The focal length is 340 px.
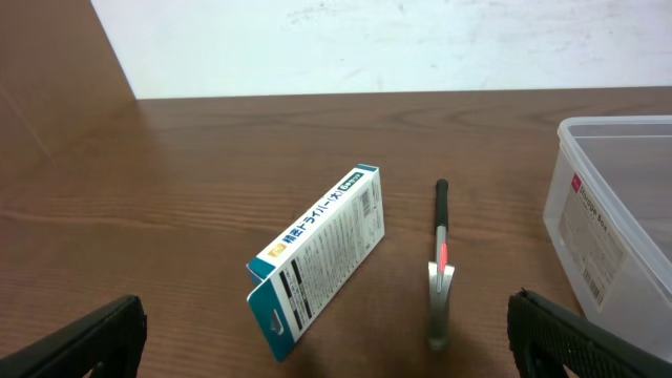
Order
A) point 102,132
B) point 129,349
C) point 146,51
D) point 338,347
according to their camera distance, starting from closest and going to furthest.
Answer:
point 129,349 < point 338,347 < point 102,132 < point 146,51

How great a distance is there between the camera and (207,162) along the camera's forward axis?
1.544 feet

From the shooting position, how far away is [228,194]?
0.406m

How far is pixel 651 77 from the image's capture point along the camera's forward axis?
0.520 meters

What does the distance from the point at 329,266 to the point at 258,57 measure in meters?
0.468

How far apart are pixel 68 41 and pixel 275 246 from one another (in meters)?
0.582

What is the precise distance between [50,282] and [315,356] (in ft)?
0.888

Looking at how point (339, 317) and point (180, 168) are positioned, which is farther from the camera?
point (180, 168)

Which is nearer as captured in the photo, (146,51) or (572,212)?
(572,212)

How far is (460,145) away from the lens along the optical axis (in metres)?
0.446

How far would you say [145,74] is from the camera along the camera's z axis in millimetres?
657

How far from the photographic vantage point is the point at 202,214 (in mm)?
382

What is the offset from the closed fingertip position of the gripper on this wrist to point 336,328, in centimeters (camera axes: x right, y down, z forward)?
(-0.1, 7.2, 16.4)

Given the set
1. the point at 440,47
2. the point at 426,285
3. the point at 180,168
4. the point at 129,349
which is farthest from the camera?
the point at 440,47

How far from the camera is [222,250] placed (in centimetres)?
33.5

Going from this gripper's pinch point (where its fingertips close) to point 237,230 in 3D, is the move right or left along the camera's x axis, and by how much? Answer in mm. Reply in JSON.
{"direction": "left", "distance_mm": 104}

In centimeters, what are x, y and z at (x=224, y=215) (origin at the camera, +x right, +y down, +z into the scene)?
(-12.7, 2.9, 37.7)

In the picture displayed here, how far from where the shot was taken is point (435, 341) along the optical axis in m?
0.242

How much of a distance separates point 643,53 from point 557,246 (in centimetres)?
41.8

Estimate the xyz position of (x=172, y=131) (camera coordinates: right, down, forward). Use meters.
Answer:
(-0.272, -0.095, 0.556)

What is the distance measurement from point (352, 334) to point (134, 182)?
1.183 feet

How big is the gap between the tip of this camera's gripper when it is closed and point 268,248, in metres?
0.136

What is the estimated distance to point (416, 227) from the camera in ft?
1.099

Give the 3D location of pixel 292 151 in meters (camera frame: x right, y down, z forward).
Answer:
(-0.064, -0.052, 0.470)

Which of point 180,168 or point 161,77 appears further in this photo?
point 161,77

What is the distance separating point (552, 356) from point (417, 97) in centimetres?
54.0

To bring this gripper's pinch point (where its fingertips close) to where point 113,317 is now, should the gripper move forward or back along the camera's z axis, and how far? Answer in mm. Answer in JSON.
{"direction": "back", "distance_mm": 18}
